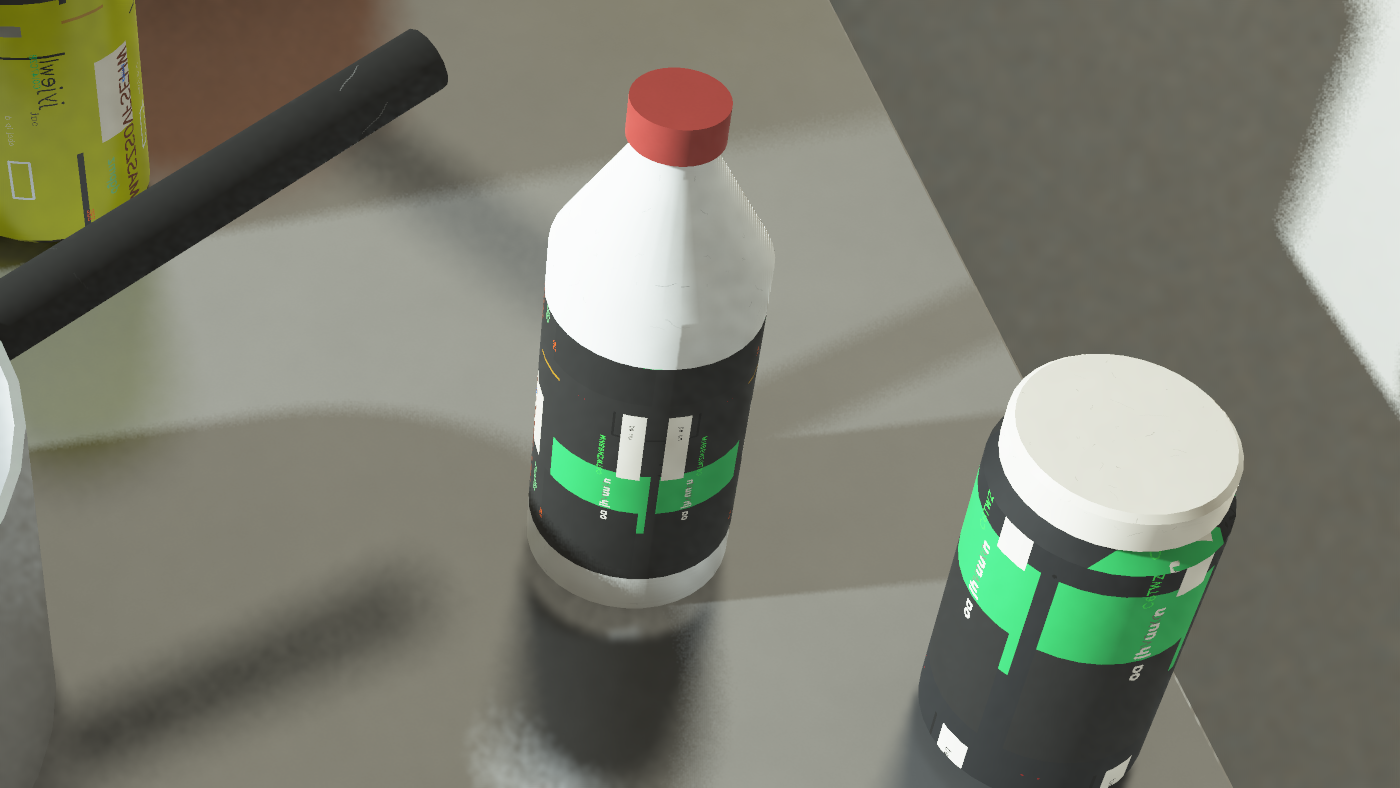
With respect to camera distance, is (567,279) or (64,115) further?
(64,115)

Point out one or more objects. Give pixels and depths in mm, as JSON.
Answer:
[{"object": "bottle", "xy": [648, 355], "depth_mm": 638}]

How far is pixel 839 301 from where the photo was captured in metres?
0.84

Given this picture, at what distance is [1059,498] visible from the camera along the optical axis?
59.2 centimetres

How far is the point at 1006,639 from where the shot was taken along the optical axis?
0.63 metres

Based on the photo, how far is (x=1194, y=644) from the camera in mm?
1253

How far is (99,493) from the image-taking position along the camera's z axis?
72.9 cm

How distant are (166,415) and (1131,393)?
342 mm

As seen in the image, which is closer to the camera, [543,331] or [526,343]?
[543,331]

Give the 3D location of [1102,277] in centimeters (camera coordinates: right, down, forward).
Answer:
(24.8, -7.2, 132.1)

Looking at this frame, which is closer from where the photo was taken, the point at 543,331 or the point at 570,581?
the point at 543,331

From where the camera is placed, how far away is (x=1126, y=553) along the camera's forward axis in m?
0.60

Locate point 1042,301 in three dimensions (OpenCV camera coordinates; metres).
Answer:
(0.225, -0.061, 1.412)

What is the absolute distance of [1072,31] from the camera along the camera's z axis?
1328 millimetres

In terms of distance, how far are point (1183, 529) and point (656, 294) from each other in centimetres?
16.4

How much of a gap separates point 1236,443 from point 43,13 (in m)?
0.43

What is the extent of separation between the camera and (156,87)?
2.927 feet

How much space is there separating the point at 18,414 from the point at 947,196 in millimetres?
1039
